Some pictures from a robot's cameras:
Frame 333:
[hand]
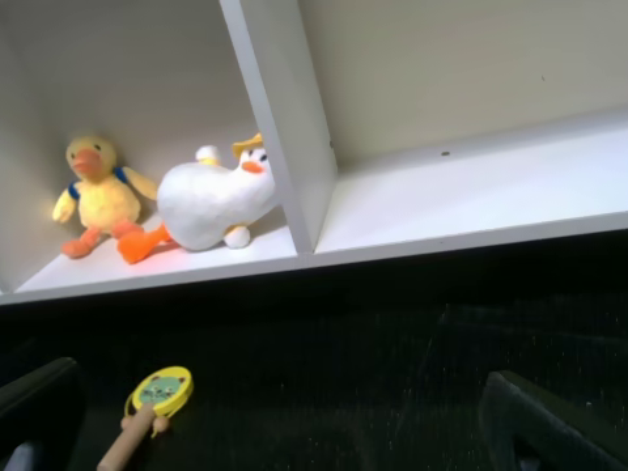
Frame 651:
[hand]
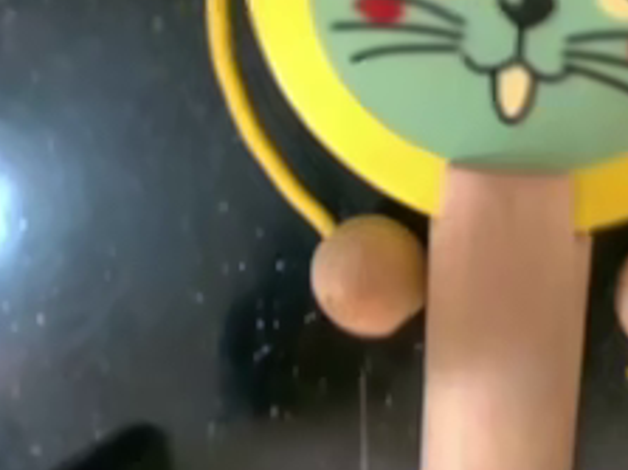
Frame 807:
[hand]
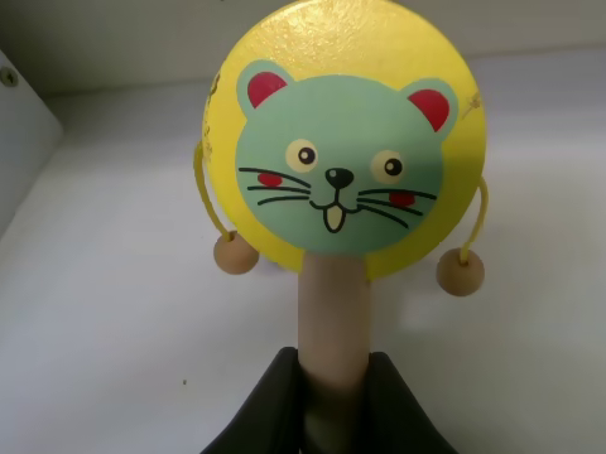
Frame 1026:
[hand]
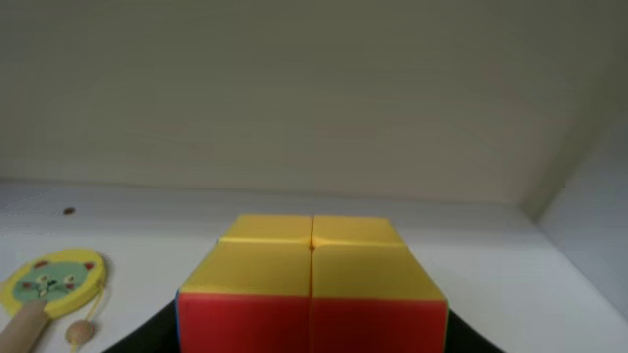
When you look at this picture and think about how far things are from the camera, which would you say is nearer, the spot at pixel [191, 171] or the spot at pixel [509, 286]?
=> the spot at pixel [509, 286]
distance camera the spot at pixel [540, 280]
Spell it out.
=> twenty-seven centimetres
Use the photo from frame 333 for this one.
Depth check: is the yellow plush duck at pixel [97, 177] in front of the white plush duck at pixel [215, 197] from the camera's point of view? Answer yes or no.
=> no
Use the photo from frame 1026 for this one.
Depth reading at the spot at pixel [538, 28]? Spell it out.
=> twenty-seven centimetres
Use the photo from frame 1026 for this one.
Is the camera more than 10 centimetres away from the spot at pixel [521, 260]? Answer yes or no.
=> yes
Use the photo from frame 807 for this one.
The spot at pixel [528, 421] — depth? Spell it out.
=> eleven centimetres
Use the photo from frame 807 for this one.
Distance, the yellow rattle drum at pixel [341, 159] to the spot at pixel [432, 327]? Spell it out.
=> eight centimetres
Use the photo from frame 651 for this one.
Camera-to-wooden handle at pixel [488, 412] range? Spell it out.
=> eight centimetres
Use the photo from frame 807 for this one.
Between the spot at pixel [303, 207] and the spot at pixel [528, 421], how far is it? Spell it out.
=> nine centimetres
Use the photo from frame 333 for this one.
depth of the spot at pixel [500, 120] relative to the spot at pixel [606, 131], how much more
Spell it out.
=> six centimetres
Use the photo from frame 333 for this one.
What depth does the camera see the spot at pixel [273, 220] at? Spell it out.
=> thirty-nine centimetres
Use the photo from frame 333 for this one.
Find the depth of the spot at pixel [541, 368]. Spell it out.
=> twenty-nine centimetres
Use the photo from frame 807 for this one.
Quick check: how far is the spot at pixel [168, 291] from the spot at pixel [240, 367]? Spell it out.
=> four centimetres
